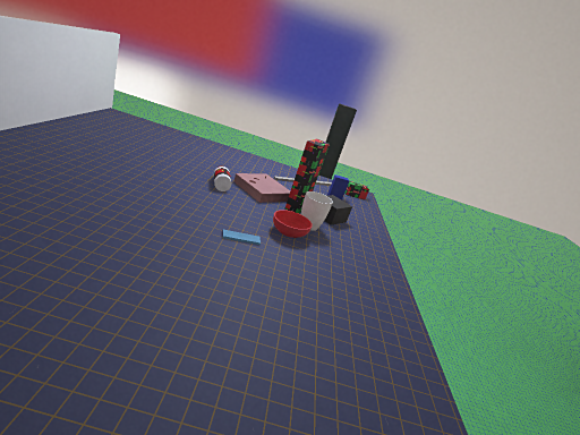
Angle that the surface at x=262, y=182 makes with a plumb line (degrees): 89 degrees
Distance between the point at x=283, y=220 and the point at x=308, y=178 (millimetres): 145mm
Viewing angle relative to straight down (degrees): 67 degrees
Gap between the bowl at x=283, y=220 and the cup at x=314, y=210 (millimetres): 10mm
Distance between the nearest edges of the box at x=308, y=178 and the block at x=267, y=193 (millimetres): 15mm
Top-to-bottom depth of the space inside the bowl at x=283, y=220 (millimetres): 35mm
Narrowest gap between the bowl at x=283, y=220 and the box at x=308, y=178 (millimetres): 82mm
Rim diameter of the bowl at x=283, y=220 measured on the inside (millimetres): 96mm
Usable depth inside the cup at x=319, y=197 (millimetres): 82mm
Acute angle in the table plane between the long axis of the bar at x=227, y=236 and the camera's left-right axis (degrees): 9 degrees
